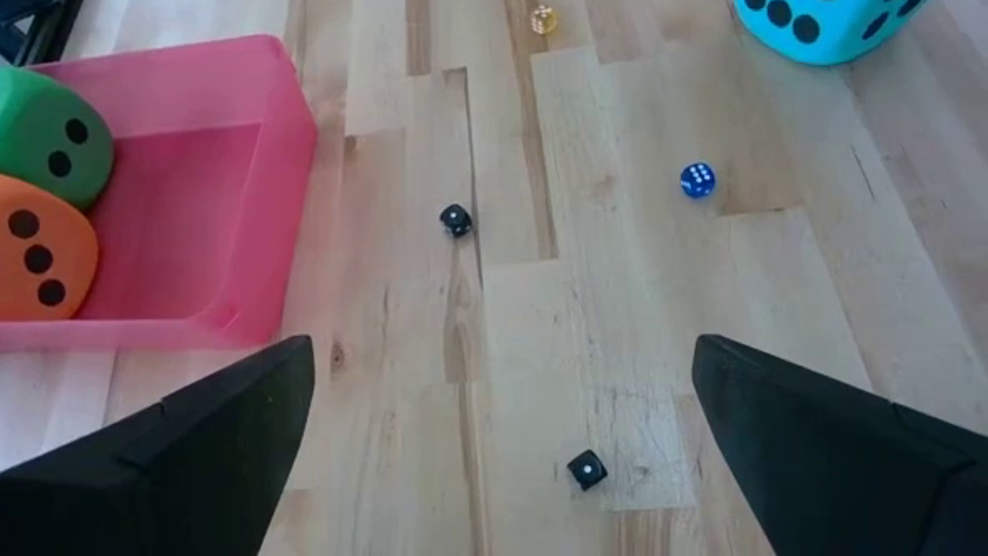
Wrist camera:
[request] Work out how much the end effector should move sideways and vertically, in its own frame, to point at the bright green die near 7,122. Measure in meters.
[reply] Left: 0.282 meters, then up: 0.024 meters.
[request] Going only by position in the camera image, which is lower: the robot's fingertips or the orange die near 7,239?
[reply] The robot's fingertips.
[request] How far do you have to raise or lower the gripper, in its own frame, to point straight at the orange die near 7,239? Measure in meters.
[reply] Down: 0.035 meters.
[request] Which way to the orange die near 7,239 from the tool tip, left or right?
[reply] Left.
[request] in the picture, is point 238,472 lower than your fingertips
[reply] Yes.
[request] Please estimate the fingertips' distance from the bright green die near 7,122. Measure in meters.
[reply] 0.367 meters.
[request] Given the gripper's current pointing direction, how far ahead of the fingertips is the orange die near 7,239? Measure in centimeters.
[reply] 18.6 centimeters.
